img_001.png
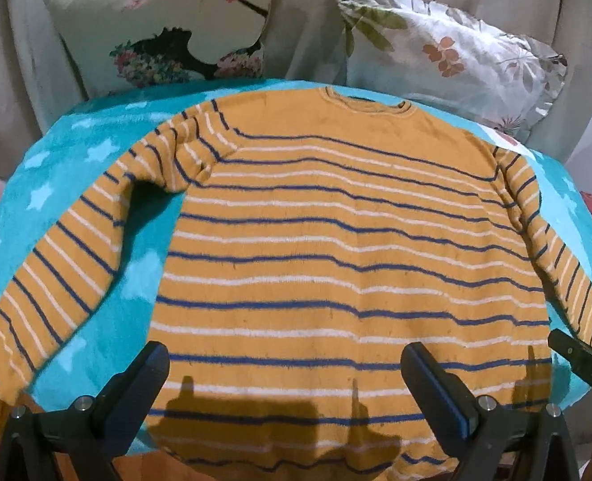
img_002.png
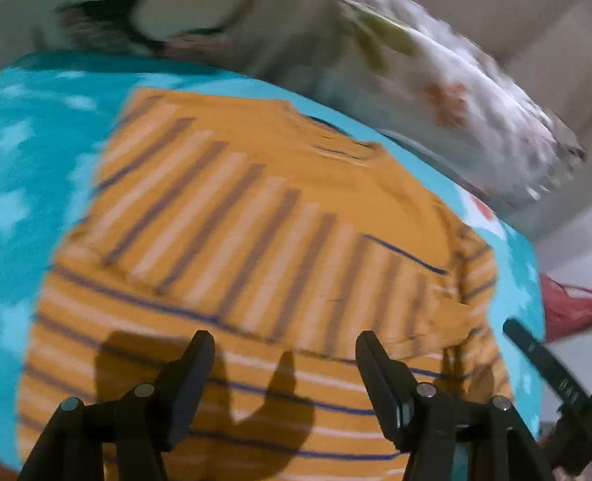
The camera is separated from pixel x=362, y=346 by 105 mm.
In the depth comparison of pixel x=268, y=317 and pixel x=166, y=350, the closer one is pixel x=166, y=350.
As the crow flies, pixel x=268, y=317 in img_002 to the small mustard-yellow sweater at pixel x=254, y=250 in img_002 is 50 mm.
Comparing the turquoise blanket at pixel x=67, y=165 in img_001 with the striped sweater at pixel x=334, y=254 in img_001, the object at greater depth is the turquoise blanket.
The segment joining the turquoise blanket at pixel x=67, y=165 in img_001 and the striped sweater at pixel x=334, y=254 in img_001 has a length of 381 mm.
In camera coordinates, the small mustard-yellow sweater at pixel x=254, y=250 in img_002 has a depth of 199 mm.
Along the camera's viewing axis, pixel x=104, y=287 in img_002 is 157 mm out.
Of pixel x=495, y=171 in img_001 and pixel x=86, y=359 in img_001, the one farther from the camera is pixel x=495, y=171 in img_001.
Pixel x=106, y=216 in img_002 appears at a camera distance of 157 mm.
